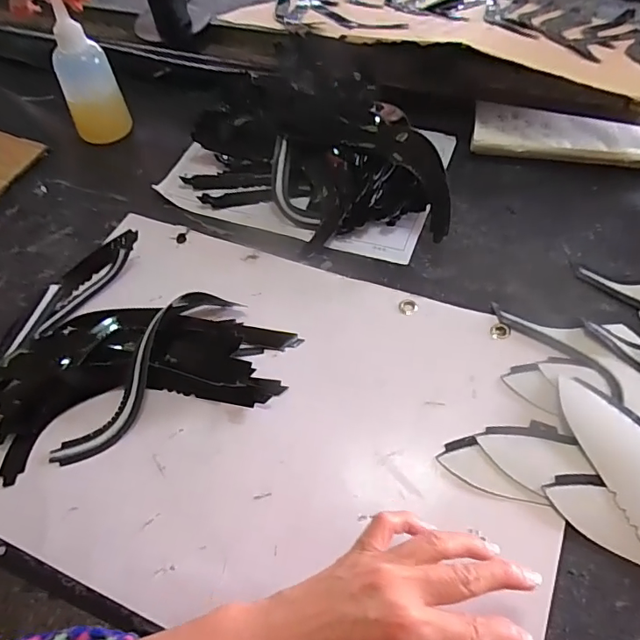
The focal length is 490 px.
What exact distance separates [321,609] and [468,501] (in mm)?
147

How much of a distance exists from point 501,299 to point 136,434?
1.079 ft

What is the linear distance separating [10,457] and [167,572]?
0.165m

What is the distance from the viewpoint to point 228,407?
15.48 inches

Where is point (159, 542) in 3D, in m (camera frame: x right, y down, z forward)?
(-0.113, 0.157, 0.332)

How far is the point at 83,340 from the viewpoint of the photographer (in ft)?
1.411

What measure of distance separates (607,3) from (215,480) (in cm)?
88.2

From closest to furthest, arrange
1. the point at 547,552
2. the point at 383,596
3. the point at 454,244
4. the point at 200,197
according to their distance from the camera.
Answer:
the point at 383,596 < the point at 547,552 < the point at 454,244 < the point at 200,197

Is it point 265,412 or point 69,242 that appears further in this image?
point 69,242

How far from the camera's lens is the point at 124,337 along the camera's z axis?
0.445 meters

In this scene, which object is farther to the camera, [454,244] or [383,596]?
[454,244]

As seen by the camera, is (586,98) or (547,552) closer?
(547,552)

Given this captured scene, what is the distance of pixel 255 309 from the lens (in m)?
0.450

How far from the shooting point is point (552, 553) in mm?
316

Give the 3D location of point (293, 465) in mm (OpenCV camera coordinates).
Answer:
(-21, 109, 359)

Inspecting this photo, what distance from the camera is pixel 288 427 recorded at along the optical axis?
1.233 ft

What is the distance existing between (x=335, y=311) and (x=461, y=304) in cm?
11.1

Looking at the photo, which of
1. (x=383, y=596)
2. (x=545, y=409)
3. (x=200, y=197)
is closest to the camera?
(x=383, y=596)

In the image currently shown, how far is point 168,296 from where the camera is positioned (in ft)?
1.538

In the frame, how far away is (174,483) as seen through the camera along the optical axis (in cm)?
35.9

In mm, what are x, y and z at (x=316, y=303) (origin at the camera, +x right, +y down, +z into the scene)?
(-5, -13, 456)

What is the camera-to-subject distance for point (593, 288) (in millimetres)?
450

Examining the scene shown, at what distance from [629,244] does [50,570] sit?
55.7 centimetres
